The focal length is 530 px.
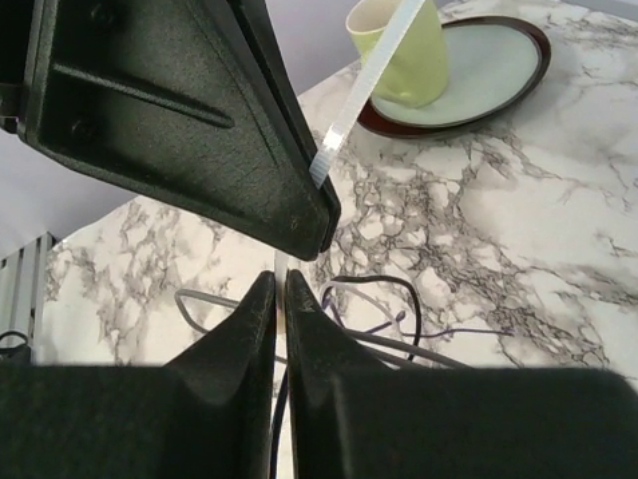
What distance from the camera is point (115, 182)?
129 mm

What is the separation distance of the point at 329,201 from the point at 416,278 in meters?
0.31

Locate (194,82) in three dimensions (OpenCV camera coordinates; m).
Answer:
(-0.030, -0.037, 0.122)

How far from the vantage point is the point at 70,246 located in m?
0.68

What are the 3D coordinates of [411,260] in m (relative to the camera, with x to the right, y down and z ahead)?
(0.075, 0.017, 0.438)

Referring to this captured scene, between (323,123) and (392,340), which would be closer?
(392,340)

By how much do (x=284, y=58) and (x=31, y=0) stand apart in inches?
24.11

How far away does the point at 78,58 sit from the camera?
12.8 centimetres

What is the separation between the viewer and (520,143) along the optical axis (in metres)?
0.48

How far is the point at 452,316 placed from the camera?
38.9 cm

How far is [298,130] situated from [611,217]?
34.6 cm

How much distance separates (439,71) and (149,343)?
385 millimetres

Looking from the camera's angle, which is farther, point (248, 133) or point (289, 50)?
point (289, 50)

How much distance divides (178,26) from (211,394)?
105 millimetres

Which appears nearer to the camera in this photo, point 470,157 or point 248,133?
point 248,133

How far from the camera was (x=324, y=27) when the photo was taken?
27.92 inches

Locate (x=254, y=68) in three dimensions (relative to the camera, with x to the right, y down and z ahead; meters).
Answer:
(-0.015, -0.040, 0.120)

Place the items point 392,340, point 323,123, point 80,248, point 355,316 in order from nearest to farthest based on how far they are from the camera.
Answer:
point 392,340 → point 355,316 → point 323,123 → point 80,248

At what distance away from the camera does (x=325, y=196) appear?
12.2 centimetres

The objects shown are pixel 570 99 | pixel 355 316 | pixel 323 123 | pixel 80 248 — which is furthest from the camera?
pixel 80 248

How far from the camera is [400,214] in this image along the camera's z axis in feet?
1.56

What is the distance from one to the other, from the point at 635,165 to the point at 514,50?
0.18 meters

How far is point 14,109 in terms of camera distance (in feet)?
0.43
